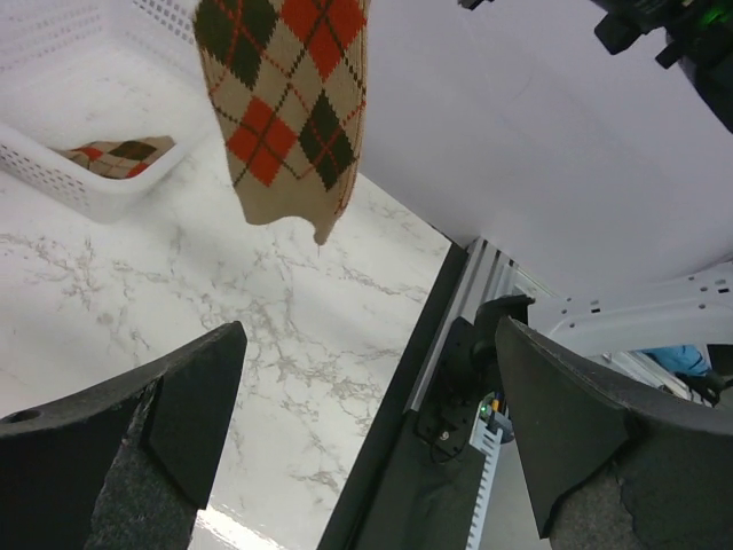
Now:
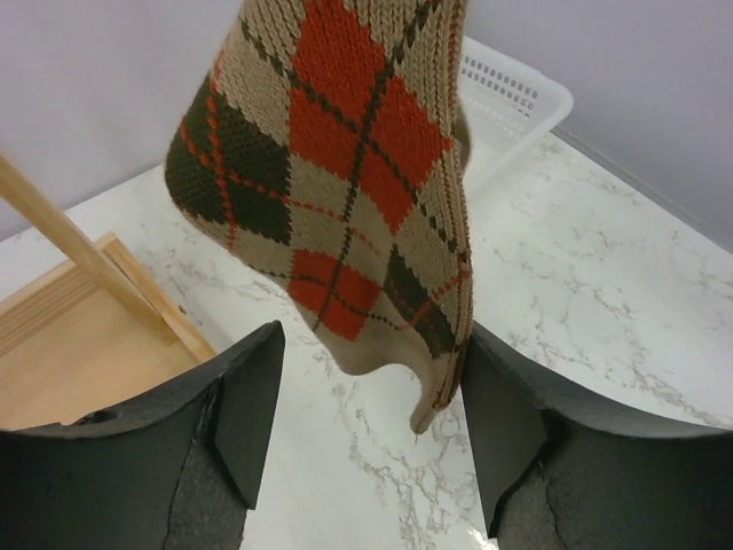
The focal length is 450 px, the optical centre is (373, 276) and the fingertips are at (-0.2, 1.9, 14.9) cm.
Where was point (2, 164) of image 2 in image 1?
out of view
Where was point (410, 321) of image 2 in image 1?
[315, 160]
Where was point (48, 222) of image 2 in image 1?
out of view
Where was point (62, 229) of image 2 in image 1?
out of view
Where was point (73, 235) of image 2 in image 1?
out of view
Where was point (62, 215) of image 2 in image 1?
out of view
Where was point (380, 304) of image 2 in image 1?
[292, 152]
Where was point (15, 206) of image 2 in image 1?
out of view
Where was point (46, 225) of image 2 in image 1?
out of view
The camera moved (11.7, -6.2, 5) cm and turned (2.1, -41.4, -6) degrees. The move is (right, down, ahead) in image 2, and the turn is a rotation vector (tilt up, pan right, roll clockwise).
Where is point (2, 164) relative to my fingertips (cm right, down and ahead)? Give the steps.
Match in image 1: out of view, so can't triangulate
Depth by eye ≈ 25.5 cm
Right of the camera ≈ -21.3 cm
Down from the camera ≈ -6.4 cm
From the fingertips = (right, down, depth) - fingertips = (-21.3, -6.4, 25.5) - (-0.2, 1.9, 14.9) = (-21.1, -8.3, 10.6) cm
Would the fingertips close on that exact spot? no
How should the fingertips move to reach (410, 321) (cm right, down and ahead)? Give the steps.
Match in image 1: (315, 160)
Lens distortion: small
Corrected for the turn = (315, 160) rotated by (-2.1, 41.4, 6) degrees = (691, 170)
Shift in x = 691 - 410 = 281 px
Pixels from centre = 691 - 373 = 318 px
Depth = (focal length × move right - pixels from centre × move ahead) / shift = (450 × 11.7 - 318 × 5) / 281 = (5265 - 1590) / 281 = 3675 / 281 = 13.1 cm
Right of the camera = (x - centre x) × depth / focal length = (410 - 373) × 13.1 / 450 = 1.1 cm
Down from the camera = (y - centre y) × depth / focal length = (321 - 276) × 13.1 / 450 = 1.3 cm
From the fingertips = (right, down, depth) - fingertips = (1.1, 1.3, 13.1) - (-0.2, 1.9, 14.9) = (1.3, -0.6, -1.8) cm
Would the fingertips close on that exact spot? maybe
